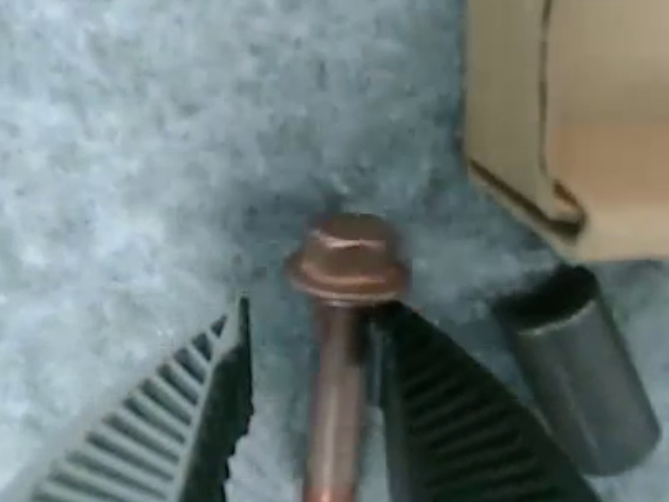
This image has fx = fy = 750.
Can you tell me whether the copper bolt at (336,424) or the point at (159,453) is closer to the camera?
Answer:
The point at (159,453)
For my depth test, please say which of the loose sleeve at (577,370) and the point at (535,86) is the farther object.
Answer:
The loose sleeve at (577,370)
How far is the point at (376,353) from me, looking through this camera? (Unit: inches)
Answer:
4.7in
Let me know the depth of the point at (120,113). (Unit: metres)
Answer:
0.118m
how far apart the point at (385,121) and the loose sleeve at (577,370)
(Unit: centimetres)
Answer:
5.1cm
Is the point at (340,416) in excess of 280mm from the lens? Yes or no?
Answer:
No
